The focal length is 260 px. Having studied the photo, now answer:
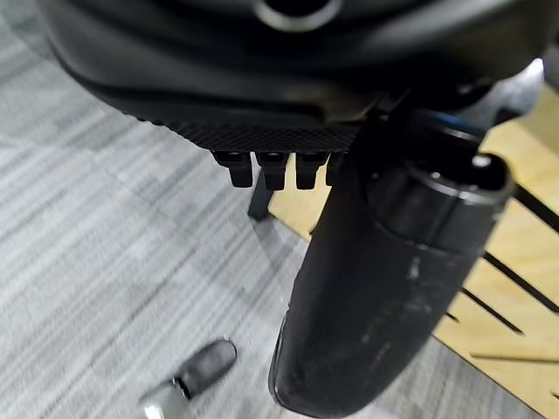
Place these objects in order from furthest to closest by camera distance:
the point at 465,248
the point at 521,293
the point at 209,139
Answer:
1. the point at 521,293
2. the point at 209,139
3. the point at 465,248

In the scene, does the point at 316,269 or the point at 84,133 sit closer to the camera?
the point at 316,269

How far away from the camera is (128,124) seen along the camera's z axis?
0.706 meters

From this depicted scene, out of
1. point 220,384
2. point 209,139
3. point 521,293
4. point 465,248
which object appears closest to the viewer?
point 465,248

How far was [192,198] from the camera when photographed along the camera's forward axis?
26.40 inches

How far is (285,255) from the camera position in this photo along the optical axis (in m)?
0.679

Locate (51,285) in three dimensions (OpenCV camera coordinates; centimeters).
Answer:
(-48.7, 13.4, 52.6)

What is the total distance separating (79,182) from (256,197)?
1.374ft

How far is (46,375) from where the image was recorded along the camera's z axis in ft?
1.547

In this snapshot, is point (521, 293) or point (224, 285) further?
point (224, 285)

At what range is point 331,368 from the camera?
0.253 ft

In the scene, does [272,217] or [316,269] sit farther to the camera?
[272,217]

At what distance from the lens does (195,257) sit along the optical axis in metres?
0.618

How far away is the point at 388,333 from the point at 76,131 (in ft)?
2.831

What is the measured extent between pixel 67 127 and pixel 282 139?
834 mm

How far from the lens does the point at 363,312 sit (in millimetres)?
65

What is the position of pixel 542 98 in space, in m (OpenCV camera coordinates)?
(0.187, -0.091, 0.196)

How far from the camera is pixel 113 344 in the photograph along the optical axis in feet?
1.696

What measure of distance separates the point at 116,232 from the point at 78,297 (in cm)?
14.7

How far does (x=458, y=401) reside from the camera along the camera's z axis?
26.68 inches

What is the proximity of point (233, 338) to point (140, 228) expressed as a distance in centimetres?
32.9

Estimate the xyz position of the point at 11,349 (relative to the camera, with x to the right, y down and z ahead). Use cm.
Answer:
(-51.6, 23.9, 46.9)

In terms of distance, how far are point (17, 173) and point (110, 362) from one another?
0.474 m
